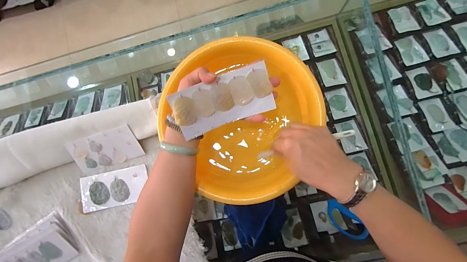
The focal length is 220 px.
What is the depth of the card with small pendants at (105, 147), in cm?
47.0
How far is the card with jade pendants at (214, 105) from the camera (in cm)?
34.1
